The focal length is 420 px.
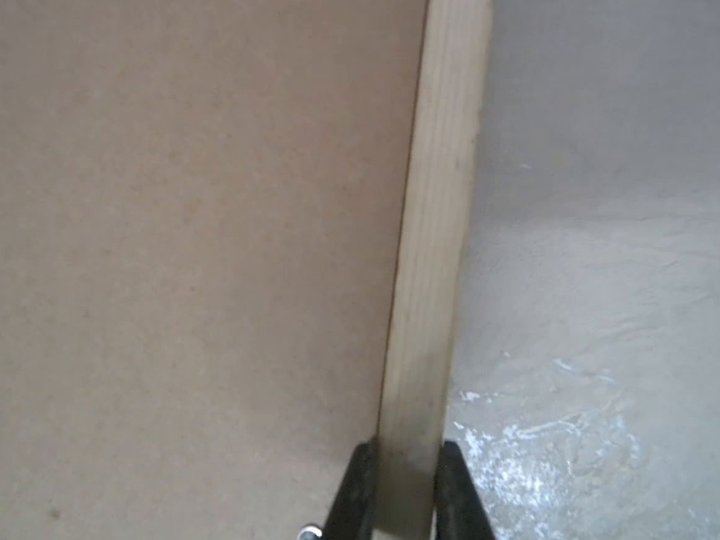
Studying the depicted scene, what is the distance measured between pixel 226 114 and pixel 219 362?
0.095m

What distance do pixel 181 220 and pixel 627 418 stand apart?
0.194 meters

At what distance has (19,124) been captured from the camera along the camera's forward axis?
0.593 feet

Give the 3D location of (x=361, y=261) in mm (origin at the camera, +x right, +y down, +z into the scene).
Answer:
(1, -4, 167)

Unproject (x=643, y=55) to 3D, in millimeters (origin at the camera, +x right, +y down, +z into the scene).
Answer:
(103, -73, 136)

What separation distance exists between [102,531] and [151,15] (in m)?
0.208

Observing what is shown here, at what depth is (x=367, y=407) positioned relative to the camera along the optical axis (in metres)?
0.177

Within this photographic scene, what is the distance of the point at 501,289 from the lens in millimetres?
159

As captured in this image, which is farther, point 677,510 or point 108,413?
point 108,413

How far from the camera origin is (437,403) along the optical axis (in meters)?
0.080

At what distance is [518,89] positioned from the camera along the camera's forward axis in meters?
0.145

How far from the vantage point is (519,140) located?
0.148 meters

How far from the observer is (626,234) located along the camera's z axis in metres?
0.148

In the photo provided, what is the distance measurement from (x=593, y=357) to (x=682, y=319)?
36 mm

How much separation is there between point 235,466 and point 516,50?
19.5 cm

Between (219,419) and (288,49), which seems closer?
(288,49)

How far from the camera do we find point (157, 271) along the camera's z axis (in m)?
0.182

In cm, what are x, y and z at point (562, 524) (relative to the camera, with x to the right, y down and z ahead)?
(8.5, 9.9, 17.3)

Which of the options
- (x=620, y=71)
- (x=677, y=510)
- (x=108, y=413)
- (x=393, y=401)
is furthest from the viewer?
(x=108, y=413)

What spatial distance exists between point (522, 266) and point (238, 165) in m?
0.117

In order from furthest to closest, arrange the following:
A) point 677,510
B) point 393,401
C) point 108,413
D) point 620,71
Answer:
1. point 108,413
2. point 677,510
3. point 620,71
4. point 393,401

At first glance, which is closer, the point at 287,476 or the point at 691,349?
the point at 691,349

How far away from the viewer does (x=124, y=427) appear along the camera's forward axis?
0.197 meters
